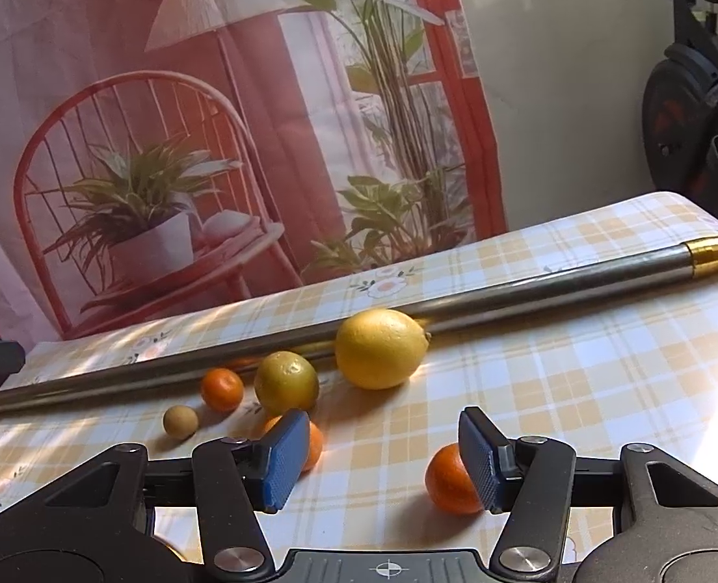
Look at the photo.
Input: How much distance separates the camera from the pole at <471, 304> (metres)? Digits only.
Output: 0.353
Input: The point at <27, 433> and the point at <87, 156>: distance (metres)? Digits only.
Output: 0.423
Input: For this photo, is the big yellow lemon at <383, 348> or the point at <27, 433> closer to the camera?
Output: big yellow lemon at <383, 348>
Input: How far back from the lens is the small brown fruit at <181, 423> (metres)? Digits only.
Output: 0.350
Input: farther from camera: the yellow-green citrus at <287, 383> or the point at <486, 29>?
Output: point at <486, 29>
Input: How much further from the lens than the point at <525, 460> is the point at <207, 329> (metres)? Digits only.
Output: 0.419
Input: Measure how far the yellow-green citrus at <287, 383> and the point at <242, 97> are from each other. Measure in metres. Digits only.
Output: 0.575
